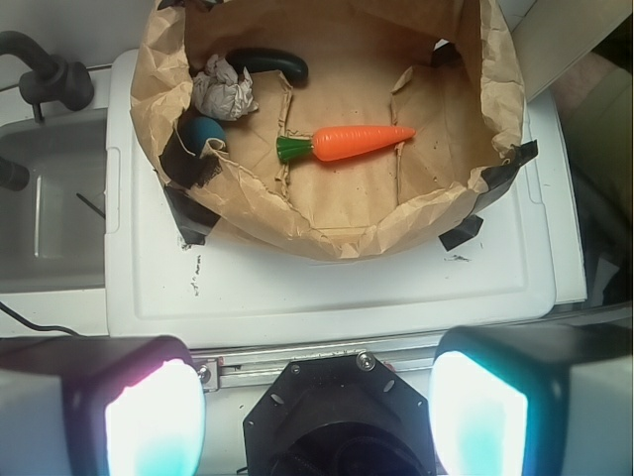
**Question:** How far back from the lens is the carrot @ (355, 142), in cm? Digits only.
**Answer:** 28.7

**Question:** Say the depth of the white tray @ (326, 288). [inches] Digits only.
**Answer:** 11.6

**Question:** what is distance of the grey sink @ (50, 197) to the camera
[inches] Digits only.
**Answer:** 12.5

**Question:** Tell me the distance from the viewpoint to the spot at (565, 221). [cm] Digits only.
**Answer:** 30.4

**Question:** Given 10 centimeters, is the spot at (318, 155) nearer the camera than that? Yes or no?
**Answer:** No.

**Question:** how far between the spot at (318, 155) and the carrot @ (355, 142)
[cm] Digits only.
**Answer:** 3.4

